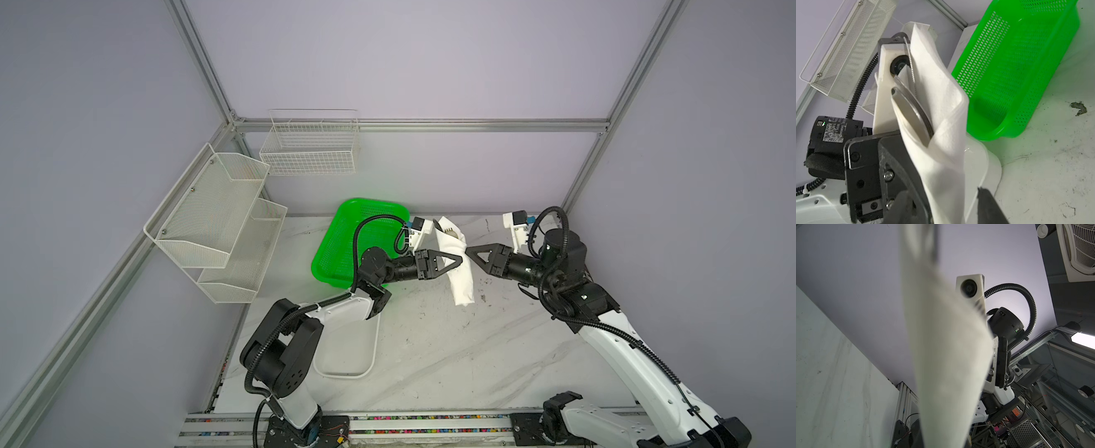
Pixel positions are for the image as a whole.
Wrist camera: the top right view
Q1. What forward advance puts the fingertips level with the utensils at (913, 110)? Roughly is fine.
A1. 0.04 metres

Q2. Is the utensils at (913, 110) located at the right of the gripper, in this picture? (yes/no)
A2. no

